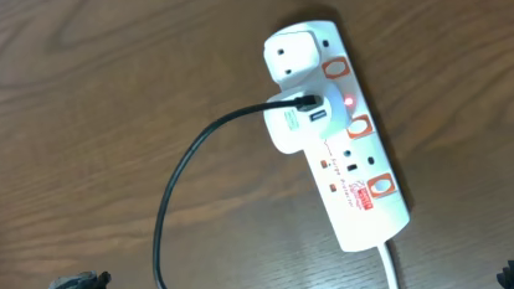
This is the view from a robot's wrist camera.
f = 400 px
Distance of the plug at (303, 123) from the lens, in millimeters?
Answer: around 328 millimeters
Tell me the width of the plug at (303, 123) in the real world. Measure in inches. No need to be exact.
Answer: around 2 inches
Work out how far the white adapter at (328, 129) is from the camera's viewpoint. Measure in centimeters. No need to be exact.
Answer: around 33 centimeters
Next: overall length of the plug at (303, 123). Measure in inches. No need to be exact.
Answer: around 3 inches
